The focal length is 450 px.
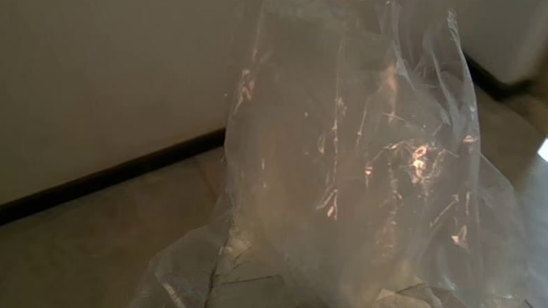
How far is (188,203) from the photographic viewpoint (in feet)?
3.036

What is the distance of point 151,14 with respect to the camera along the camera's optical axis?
69.4 cm

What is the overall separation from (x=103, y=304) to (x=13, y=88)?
1.289 ft

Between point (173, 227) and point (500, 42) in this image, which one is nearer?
point (173, 227)

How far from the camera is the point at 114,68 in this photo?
73.0cm

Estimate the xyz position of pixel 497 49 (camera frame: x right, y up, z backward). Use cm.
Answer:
(56.7, 26.7, -114.8)

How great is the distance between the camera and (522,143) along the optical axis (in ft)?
3.480

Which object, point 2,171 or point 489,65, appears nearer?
point 2,171

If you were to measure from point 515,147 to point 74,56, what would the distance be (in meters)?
0.951

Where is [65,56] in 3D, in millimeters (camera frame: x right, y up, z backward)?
(-313, 146, -656)

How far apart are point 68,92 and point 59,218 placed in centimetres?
30.2

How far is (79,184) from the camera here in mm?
907

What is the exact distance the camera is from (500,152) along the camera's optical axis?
103.7 cm

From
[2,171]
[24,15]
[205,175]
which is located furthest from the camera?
[205,175]

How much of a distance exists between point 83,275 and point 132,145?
0.869 feet

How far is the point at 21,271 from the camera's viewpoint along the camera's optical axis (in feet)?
2.669

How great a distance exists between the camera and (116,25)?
0.659 metres

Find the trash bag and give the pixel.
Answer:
[357, 118]
